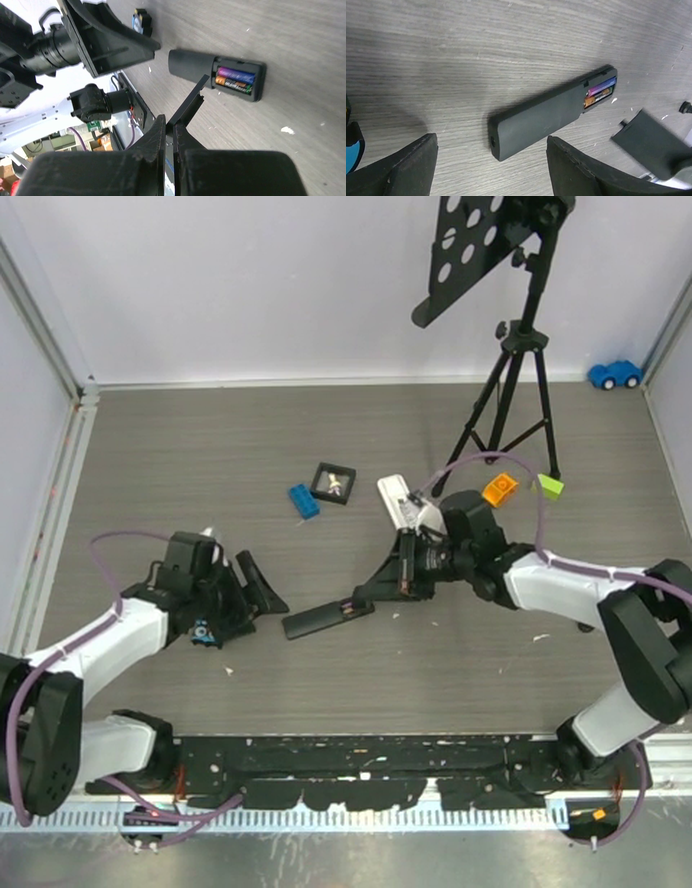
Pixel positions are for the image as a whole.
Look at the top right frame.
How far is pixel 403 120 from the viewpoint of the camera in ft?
0.434

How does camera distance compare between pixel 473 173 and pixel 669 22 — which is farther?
pixel 669 22

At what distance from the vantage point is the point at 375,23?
10.5 cm

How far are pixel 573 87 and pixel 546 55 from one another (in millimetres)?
42

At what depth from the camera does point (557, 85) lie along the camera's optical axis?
0.703 feet

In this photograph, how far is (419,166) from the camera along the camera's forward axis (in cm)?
11.0

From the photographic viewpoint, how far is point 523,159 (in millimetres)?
230

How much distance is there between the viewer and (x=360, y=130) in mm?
111

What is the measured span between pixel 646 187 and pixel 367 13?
12.3cm

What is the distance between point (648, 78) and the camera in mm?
338

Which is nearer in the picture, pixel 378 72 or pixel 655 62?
pixel 378 72

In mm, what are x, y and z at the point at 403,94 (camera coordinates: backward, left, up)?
(-126, 63, 2)

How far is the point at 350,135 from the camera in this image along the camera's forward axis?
105 millimetres

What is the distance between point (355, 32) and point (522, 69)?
106 millimetres

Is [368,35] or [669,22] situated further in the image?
[669,22]

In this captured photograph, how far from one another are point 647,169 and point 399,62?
21.1cm

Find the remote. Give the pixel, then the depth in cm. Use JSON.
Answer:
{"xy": [539, 124], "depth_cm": 19.7}

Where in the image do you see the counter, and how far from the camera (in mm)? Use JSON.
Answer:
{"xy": [425, 41], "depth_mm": 123}

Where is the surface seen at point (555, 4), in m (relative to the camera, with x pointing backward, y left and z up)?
(-0.173, -0.024, 0.064)
